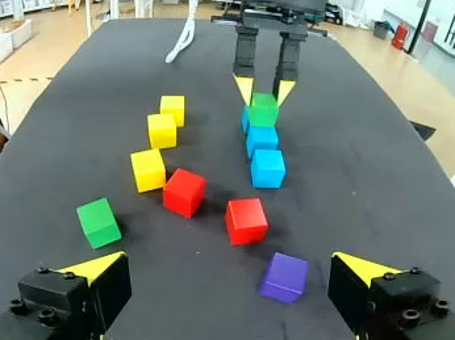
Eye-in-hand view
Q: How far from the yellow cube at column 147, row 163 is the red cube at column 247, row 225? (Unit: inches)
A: 4.5 inches
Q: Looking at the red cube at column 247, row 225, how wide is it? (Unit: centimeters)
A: 3.3 centimeters
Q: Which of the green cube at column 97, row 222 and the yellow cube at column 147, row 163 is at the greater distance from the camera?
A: the yellow cube
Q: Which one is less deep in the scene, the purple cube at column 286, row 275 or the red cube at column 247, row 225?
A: the purple cube
